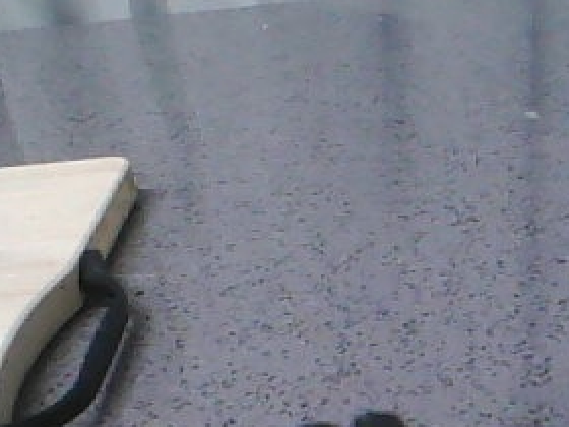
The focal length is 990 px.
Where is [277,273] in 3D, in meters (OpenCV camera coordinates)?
(-0.002, 0.021, 0.356)

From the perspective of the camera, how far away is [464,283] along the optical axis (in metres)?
0.329

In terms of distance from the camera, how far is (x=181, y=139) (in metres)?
0.499

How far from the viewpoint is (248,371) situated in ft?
0.989

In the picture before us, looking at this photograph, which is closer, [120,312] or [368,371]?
[368,371]

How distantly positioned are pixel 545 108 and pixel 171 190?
0.179 meters

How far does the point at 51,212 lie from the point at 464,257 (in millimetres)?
159

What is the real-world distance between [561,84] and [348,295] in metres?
0.217

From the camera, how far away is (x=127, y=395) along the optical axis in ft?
0.986

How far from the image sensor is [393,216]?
1.255 feet

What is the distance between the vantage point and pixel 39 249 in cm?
36.0

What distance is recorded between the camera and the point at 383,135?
0.462 metres

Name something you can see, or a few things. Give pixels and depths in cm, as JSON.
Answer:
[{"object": "black handle", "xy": [104, 350], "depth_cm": 30.4}]

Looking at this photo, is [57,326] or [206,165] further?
[206,165]

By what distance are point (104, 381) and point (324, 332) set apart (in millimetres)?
69

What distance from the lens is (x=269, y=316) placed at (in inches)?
12.98

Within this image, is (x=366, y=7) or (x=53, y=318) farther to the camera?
(x=366, y=7)

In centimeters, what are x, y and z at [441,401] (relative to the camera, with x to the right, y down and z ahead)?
(4.4, 5.2, 27.3)
